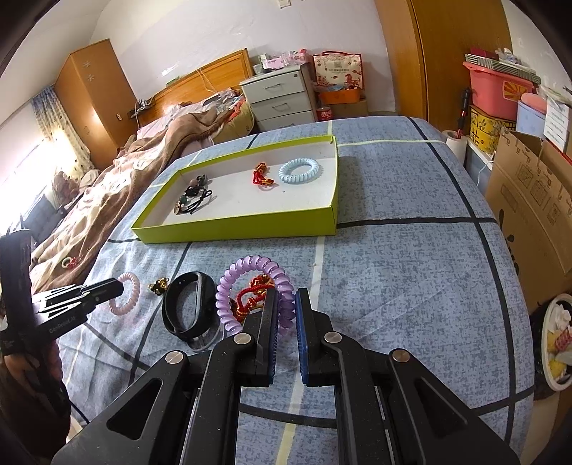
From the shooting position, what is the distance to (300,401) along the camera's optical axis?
11.1 cm

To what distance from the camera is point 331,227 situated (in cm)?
18.6

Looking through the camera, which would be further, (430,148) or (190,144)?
(190,144)

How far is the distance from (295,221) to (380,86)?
175.9 cm

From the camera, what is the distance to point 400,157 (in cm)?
24.3

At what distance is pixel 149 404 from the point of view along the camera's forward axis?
44mm

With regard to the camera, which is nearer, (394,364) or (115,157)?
(394,364)

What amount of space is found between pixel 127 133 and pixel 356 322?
8.565ft

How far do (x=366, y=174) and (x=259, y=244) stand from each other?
150mm

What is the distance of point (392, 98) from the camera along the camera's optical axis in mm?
1319

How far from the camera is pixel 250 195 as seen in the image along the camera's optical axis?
272 mm

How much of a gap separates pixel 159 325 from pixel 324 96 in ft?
5.269

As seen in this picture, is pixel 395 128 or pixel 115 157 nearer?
pixel 395 128

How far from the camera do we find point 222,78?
139.3 cm

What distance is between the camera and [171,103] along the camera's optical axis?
64.07 inches

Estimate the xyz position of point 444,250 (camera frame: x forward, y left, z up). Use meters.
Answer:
(0.147, -0.132, -0.008)

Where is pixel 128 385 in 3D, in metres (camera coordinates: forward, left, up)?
(0.134, 0.148, -0.138)
